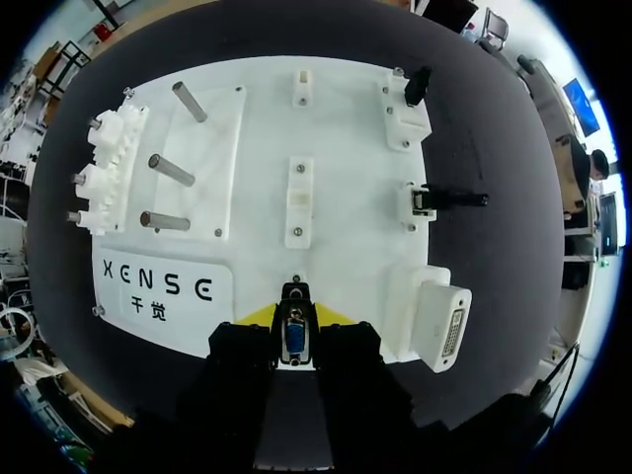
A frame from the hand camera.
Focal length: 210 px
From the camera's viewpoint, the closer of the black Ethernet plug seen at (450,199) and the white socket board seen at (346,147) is the black Ethernet plug.
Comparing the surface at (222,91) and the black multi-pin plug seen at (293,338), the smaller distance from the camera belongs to the black multi-pin plug seen at (293,338).
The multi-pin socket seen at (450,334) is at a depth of seventy-four millimetres.
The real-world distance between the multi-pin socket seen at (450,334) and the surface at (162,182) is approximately two hundred two millimetres.
